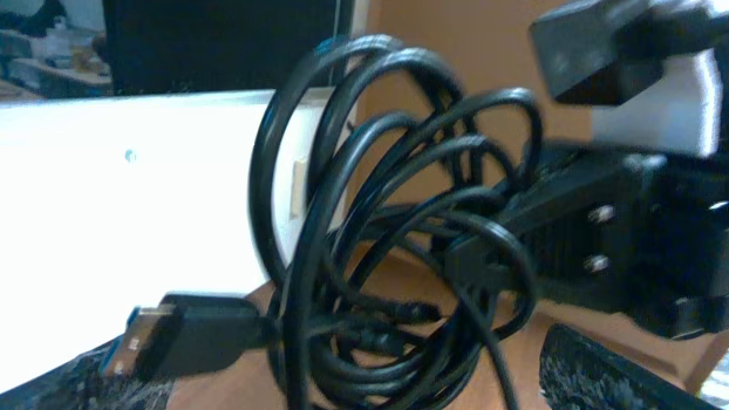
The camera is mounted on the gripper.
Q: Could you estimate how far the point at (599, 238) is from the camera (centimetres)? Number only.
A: 15.3
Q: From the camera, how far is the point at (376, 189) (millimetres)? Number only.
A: 122
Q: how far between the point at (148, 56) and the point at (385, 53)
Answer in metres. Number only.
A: 1.411
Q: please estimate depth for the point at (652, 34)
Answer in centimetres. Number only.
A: 14.1
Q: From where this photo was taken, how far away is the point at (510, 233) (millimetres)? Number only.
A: 149
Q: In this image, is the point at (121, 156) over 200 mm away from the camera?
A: Yes
